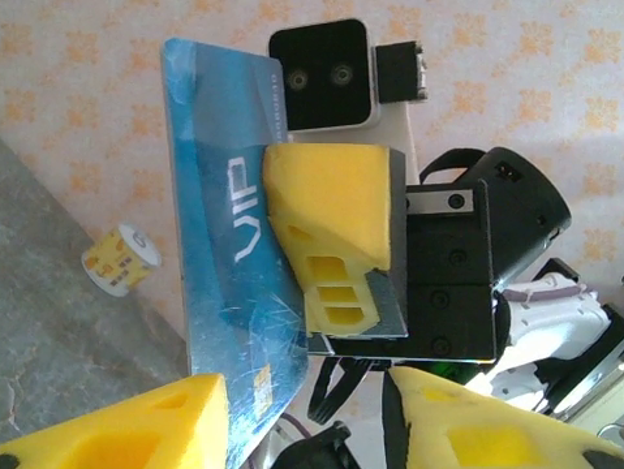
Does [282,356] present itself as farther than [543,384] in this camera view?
No

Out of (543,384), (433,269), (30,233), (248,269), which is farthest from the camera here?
(30,233)

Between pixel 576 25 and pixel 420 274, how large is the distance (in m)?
0.72

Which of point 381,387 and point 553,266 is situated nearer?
point 553,266

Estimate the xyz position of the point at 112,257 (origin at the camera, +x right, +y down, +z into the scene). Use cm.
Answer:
(-24.1, 2.7, 61.7)

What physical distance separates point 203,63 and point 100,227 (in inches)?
28.04

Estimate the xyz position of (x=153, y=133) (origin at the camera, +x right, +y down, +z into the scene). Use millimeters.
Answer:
(-230, -146, 731)

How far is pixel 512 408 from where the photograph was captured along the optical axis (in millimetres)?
75

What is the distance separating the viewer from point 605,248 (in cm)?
75.3

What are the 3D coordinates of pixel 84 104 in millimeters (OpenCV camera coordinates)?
(-331, -188, 728)

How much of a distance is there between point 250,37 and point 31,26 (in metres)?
0.32

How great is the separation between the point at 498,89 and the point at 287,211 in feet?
2.30

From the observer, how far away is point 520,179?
249 mm

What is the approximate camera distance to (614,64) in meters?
0.73

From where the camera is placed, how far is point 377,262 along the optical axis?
12.2 centimetres

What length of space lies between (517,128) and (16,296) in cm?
66.4

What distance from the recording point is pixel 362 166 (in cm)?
12.4

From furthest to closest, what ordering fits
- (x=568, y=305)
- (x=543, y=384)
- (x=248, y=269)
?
1. (x=543, y=384)
2. (x=568, y=305)
3. (x=248, y=269)

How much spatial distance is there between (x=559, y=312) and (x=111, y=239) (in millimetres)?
493

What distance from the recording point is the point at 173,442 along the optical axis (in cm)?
6.8

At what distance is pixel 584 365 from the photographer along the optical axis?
17.60 inches

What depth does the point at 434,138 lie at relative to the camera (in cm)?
73.5

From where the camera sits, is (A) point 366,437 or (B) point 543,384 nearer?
(B) point 543,384
